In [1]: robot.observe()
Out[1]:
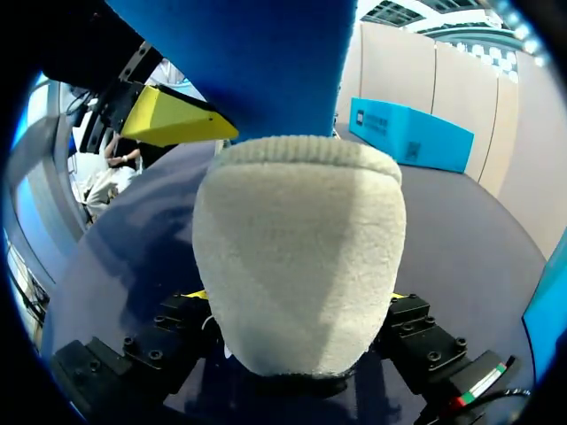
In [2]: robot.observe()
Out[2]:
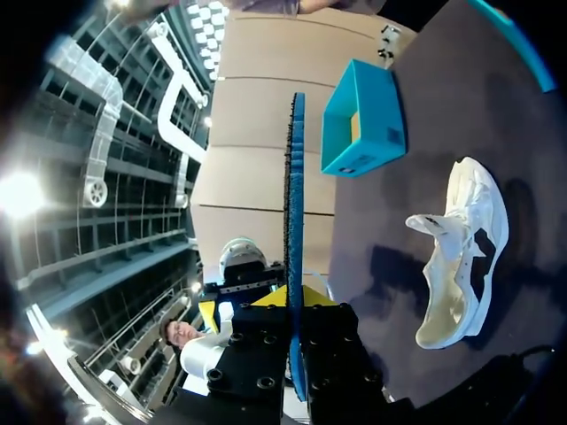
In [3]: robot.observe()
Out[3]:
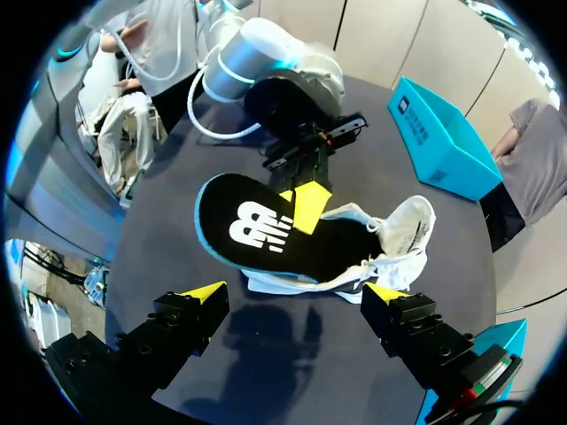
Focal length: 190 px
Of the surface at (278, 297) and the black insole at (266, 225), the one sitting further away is the surface at (278, 297).
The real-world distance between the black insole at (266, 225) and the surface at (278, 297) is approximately 6.4 in.
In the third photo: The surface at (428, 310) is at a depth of 2.4 in.
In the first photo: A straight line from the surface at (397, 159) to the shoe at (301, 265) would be 17.1 in long.
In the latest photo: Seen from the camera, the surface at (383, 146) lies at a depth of 16.4 in.
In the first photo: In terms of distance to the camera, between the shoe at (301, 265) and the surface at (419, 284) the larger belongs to the surface at (419, 284).
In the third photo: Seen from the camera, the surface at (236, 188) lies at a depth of 4.5 in.
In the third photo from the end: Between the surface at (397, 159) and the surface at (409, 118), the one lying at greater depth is the surface at (397, 159).
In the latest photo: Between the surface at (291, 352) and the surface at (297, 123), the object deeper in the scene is the surface at (291, 352).
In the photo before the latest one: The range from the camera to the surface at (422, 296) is 12.2 in.
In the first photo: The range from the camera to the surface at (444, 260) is 6.1 in.
